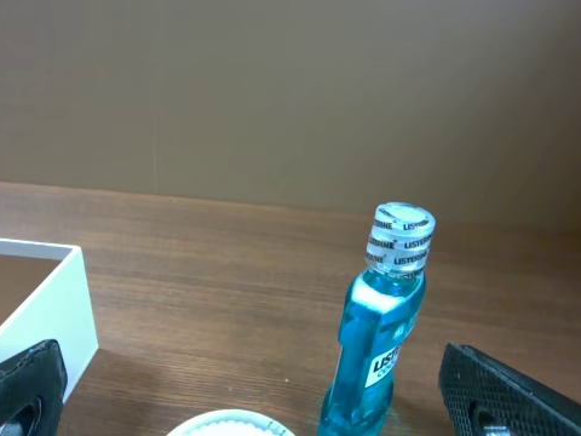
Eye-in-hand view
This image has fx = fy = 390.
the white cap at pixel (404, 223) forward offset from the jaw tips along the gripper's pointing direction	10.9 cm
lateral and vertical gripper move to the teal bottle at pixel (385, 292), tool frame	6.5 cm to the right, 5.3 cm down
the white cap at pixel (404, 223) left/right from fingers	7.2 cm to the right
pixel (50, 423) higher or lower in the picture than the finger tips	lower
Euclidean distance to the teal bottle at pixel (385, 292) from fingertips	13.3 cm
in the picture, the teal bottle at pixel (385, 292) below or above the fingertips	above
